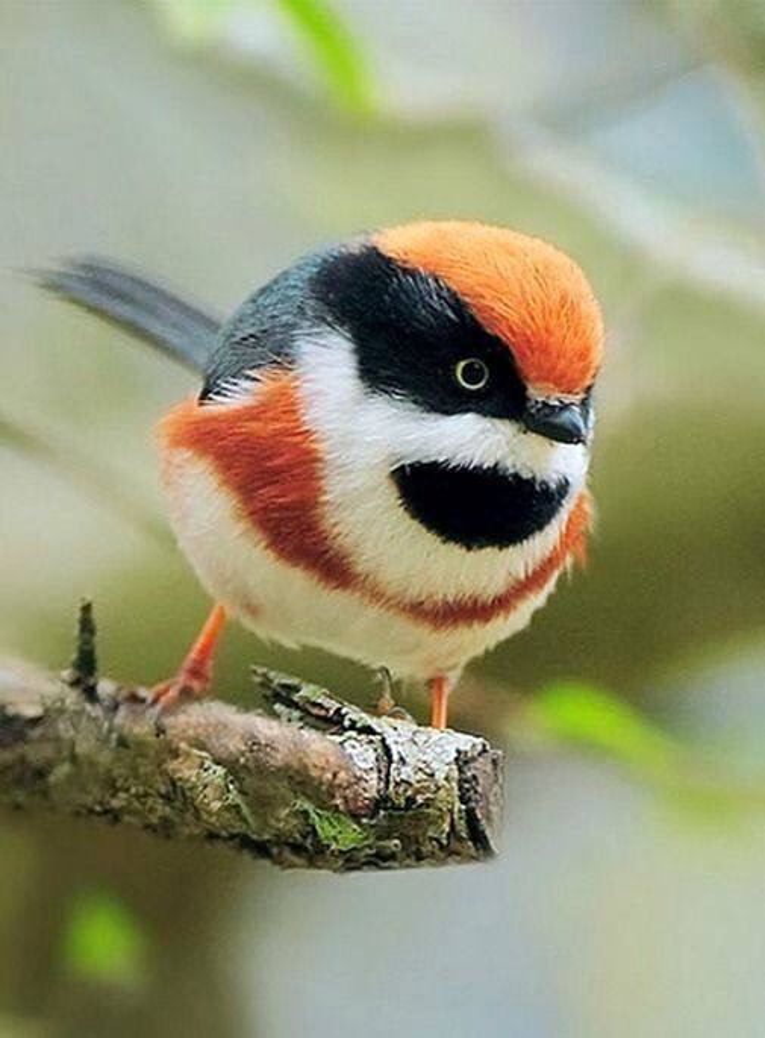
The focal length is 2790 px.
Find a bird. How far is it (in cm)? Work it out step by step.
Pixel: (376, 443)
Edges: (171, 502), (594, 379)
Size in the image = √((594 - 171)² + (502 - 379)²) = 441 px
Actual size ≈ 4.8 cm
Depth = focal length × actual size / size in the image = 2790 × 4.8 / 441 = 30.4 cm
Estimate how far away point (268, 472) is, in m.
0.313
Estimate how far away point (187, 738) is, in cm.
25.4
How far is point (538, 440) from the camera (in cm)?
28.9
